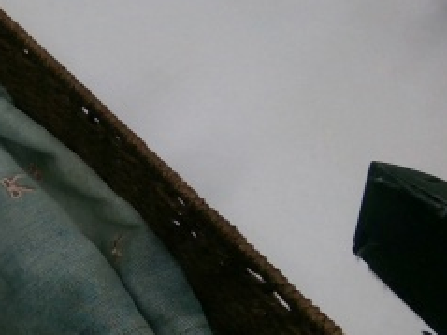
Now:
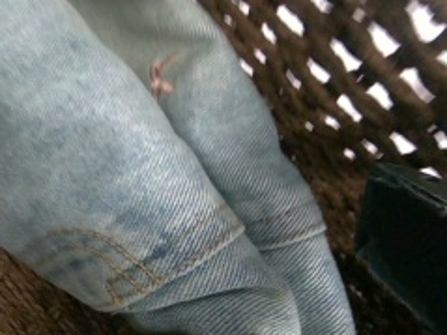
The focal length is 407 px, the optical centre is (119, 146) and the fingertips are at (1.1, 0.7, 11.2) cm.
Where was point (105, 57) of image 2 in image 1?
[78, 238]
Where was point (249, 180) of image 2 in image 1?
[163, 311]
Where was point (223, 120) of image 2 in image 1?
[149, 274]
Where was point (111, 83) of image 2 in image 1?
[80, 254]
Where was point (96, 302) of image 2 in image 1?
out of view
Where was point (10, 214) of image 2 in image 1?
out of view
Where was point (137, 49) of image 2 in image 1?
[101, 231]
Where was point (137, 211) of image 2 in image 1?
[90, 329]
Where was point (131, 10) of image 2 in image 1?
[98, 208]
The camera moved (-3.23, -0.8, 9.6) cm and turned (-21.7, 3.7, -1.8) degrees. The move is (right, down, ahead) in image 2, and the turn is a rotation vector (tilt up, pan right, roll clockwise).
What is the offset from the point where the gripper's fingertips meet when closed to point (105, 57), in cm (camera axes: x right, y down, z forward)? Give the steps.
Match in image 1: (78, 238)
Lens distortion: small
Corrected for the turn = (78, 238) rotated by (21.7, -3.7, 1.8) degrees = (51, 80)
Disparity in x = 51 − 105 = -54 px
Pixels from centre = 51 − 119 = -68 px
Depth = (focal length × move right − pixels from centre × move ahead) ÷ disparity = (407 × (-3.23) − (-68) × 9.6) ÷ (-54) = (-1314.61 − (-652.8)) ÷ (-54) = -661.81 ÷ (-54) = 12.3 cm
Right of the camera = (x − centre x) × depth ÷ focal length = (105 − 119) × 12.3 ÷ 407 = -0.4 cm
Down from the camera = (y − centre y) × depth ÷ focal length = (57 − 146) × 12.3 ÷ 407 = -2.7 cm
Offset = (right, down, depth) − fingertips = (-0.4, -2.7, 12.3) − (1.1, 0.7, 11.2) = (-1.5, -3.4, 1.1) cm
Between the fingers? no
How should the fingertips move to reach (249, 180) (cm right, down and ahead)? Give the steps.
Match in image 1: (163, 311)
Lens distortion: small
Corrected for the turn = (163, 311) rotated by (21.7, -3.7, 1.8) degrees = (132, 149)
Disparity in x = 132 − 249 = -117 px
Pixels from centre = 132 − 119 = 13 px
Depth = (focal length × move right − pixels from centre × move ahead) ÷ disparity = (407 × (-3.23) − 13 × 9.6) ÷ (-117) = (-1314.61 − 124.8) ÷ (-117) = -1439.41 ÷ (-117) = 12.3 cm
Right of the camera = (x − centre x) × depth ÷ focal length = (249 − 119) × 12.3 ÷ 407 = 3.9 cm
Down from the camera = (y − centre y) × depth ÷ focal length = (180 − 146) × 12.3 ÷ 407 = 1.0 cm
Offset = (right, down, depth) − fingertips = (3.9, 1.0, 12.3) − (1.1, 0.7, 11.2) = (2.8, 0.3, 1.1) cm
Between the fingers? maybe
